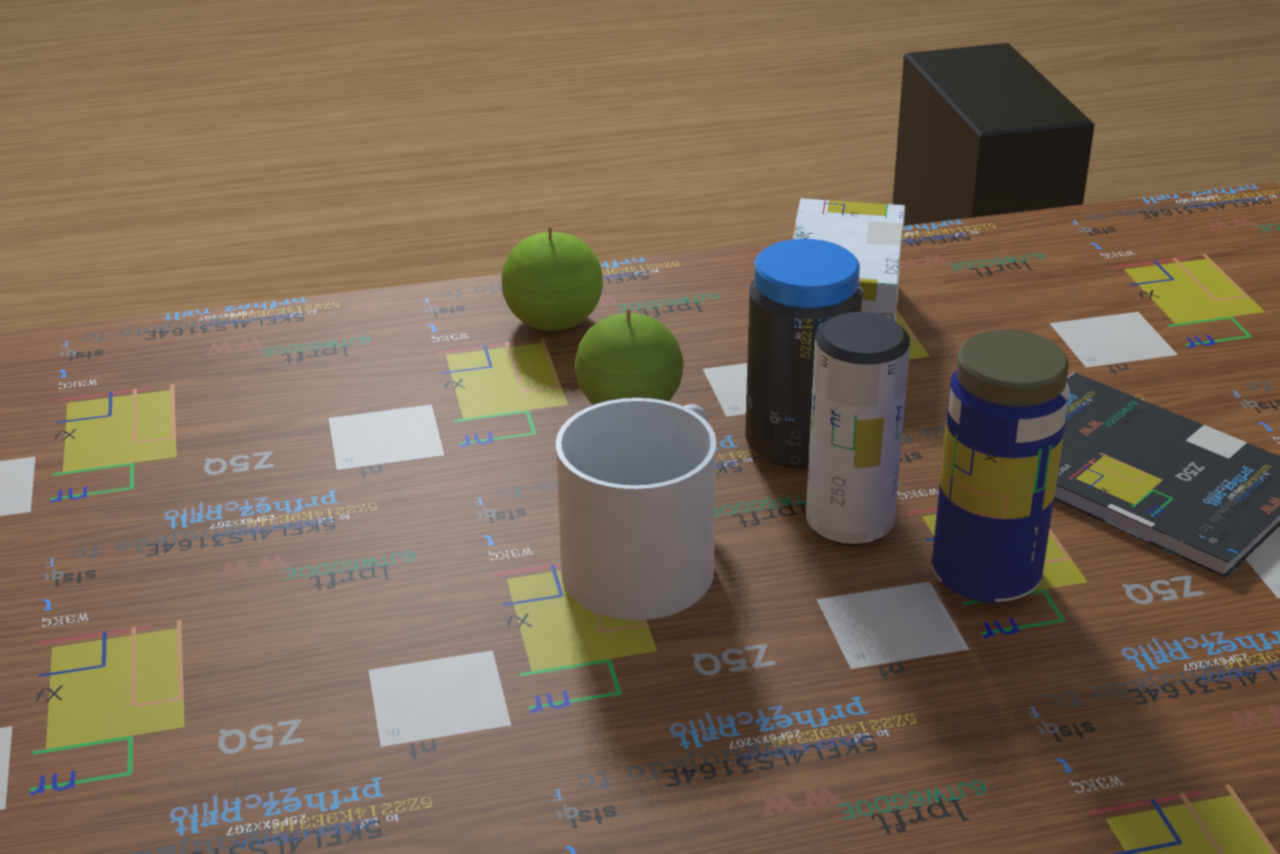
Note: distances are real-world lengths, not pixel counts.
Euclidean the spot at (485, 364)–the spot at (594, 359): 12.0 cm
the mug at (637, 526) observed depth: 97.0 cm
camera range to the spot at (485, 364): 123.4 cm
the mug at (637, 526) to the can at (856, 427) dist: 14.0 cm
the spot at (363, 463)–the jar at (1000, 464) distance: 41.0 cm
the spot at (1244, 535)–the spot at (971, 769) distance: 25.7 cm
the spot at (363, 463) range from camera: 113.7 cm
